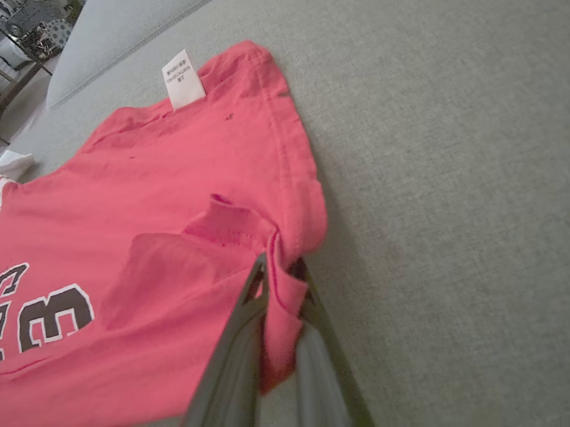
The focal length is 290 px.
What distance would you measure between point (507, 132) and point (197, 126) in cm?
16.8

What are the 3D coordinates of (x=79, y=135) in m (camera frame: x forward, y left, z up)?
(0.294, 0.207, 0.079)

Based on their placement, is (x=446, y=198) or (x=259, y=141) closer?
(x=446, y=198)

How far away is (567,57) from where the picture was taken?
133 millimetres

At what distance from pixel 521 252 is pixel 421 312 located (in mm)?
43

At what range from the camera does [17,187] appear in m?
0.267

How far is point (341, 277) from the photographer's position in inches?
5.11

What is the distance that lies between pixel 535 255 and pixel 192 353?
0.140 metres

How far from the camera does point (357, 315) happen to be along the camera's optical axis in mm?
122

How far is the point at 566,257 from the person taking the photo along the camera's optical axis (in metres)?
0.103

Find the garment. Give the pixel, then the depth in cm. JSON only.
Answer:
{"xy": [162, 196], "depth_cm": 17.7}

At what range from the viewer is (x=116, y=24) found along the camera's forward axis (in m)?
0.567

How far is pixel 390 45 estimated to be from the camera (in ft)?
0.585

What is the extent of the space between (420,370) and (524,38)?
164 millimetres

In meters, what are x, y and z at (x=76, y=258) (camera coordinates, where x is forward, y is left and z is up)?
(0.185, 0.137, -0.029)

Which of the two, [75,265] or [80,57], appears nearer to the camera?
[75,265]

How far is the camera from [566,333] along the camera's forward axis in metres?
0.094

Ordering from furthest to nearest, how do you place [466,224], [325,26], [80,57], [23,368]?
[80,57]
[325,26]
[23,368]
[466,224]
